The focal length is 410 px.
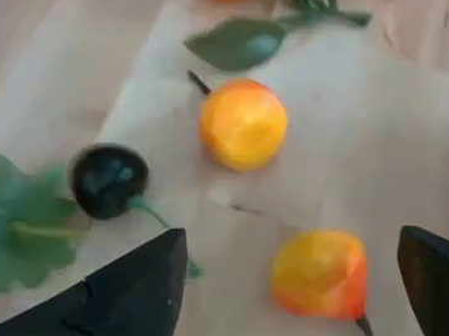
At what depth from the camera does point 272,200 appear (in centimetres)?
15.0

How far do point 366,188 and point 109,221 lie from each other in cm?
9.6

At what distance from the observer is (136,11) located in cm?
18.1

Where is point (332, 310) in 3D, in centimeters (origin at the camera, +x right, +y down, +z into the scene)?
(3.2, 4.2, 11.6)

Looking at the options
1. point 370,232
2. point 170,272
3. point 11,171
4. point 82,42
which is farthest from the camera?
point 82,42

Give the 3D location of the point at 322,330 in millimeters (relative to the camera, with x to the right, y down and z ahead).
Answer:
(34, 55, 133)

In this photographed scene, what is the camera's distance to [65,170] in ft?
0.496

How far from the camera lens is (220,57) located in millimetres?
164

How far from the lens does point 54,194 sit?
0.429 feet

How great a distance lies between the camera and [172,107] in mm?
164

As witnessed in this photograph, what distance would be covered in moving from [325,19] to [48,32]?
0.120 metres

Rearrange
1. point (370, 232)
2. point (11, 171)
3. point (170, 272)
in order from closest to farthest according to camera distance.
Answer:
point (170, 272) → point (11, 171) → point (370, 232)

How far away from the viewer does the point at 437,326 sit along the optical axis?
8.3 centimetres

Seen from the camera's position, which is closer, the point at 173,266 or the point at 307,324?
the point at 173,266

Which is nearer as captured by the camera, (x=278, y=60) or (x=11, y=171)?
(x=11, y=171)

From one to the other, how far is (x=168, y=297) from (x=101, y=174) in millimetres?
56

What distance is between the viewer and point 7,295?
13.4cm

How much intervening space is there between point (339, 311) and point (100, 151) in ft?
0.295

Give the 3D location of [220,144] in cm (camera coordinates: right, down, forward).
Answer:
(-0.1, -0.8, 13.7)

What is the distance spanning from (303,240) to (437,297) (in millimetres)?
49

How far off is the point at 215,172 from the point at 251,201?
17 millimetres

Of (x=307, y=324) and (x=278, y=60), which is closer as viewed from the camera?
(x=307, y=324)

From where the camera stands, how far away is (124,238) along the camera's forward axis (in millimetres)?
143
